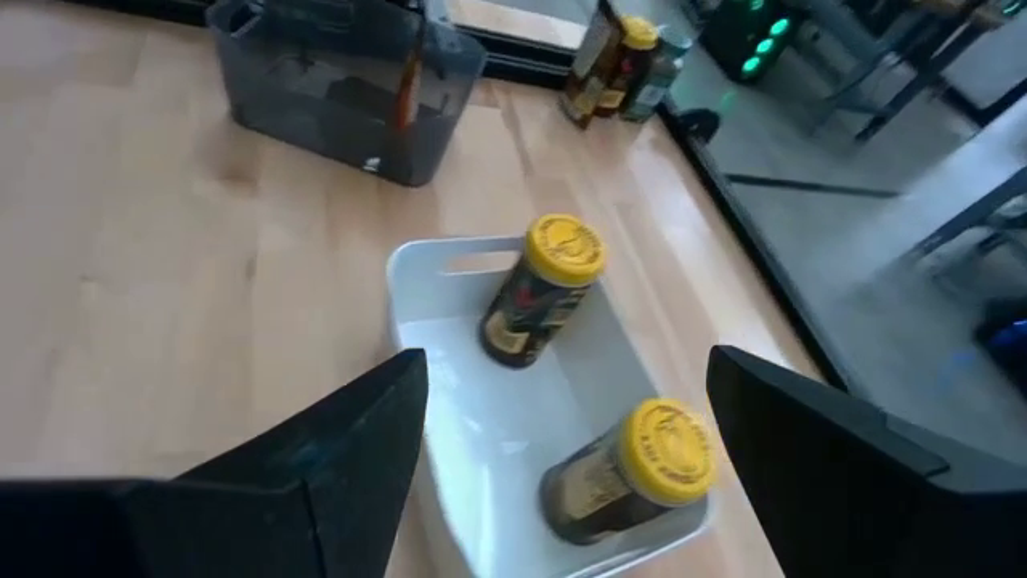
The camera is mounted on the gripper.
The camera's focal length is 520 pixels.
Looking through the camera, the yellow-lidded jar near (639, 472) is about 23.6 cm away.
In reality, the yellow-lidded jar near (639, 472) is 4.4 cm wide.
Straight-line distance, the yellow-lidded jar near (639, 472) to the white tray near (511, 418): 12.6 cm.
